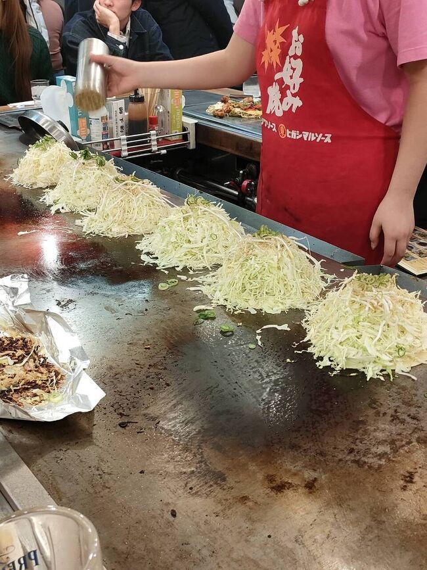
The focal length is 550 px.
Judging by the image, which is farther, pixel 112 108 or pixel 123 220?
pixel 112 108

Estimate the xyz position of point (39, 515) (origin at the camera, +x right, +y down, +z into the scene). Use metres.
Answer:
(-0.25, 0.34, 0.81)

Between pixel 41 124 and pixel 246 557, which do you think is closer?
pixel 246 557

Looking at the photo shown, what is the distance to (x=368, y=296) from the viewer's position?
1.82 meters

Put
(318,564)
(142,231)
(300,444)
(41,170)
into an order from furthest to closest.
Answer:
(41,170) > (142,231) > (300,444) > (318,564)

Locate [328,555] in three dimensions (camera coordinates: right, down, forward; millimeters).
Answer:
(231, 540, 1106)

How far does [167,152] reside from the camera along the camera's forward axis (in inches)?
176

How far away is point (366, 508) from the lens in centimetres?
122

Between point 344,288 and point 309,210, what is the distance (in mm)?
961

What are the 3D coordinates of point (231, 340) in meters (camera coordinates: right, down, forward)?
(0.06, 0.19, 1.87)

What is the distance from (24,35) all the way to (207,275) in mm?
4978

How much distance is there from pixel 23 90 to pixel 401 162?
209 inches

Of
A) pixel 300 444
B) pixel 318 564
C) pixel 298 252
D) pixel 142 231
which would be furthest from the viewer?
pixel 142 231

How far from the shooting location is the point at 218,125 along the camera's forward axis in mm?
4359

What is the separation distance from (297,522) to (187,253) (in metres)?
1.45

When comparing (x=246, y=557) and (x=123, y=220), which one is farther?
(x=123, y=220)

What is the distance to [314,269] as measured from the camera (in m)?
2.21

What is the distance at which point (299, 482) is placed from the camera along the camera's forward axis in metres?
1.29

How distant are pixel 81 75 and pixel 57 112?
1559 millimetres

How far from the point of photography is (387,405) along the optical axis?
5.10 ft

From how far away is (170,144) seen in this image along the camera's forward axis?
4316mm

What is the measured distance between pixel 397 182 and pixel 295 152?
67cm

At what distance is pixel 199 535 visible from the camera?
1146 millimetres
